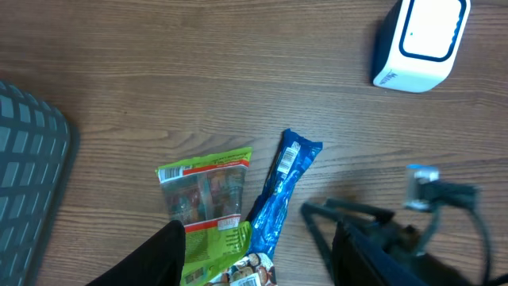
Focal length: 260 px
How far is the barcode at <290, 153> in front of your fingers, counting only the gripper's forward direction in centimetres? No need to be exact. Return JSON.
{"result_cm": 25}
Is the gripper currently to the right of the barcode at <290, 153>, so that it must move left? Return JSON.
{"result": false}
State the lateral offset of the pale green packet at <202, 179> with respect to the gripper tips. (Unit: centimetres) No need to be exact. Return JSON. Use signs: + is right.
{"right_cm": -7}
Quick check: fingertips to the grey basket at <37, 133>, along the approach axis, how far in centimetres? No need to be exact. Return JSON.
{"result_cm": 20}
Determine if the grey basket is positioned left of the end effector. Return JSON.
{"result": true}
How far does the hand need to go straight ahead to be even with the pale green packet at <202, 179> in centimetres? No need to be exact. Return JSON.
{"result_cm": 22}
